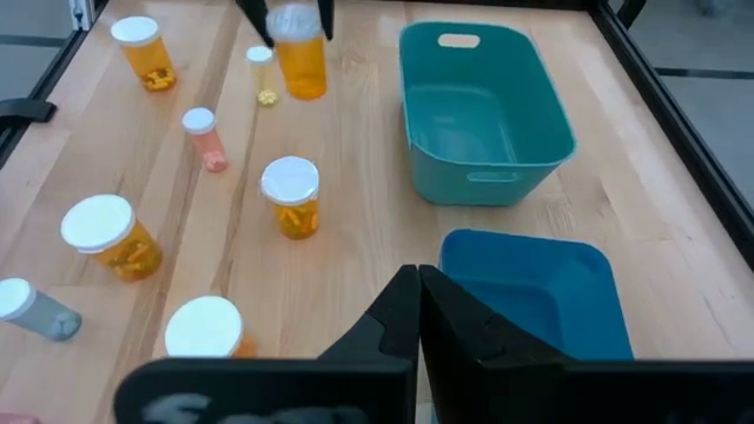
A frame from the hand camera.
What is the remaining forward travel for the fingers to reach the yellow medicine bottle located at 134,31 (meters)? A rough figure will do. 0.33
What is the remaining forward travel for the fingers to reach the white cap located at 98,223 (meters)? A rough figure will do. 0.15
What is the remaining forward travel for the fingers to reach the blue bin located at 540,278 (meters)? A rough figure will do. 0.19
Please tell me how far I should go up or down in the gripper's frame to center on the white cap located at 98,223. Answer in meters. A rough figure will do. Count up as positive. -0.04
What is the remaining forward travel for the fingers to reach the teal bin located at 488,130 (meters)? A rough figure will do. 0.35
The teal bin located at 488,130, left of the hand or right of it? right
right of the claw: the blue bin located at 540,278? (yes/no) yes
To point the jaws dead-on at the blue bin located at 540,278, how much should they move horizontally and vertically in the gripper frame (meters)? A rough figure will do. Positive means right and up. [0.13, -0.11]
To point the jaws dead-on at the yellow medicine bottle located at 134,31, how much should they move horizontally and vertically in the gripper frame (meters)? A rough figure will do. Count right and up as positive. [-0.26, 0.10]
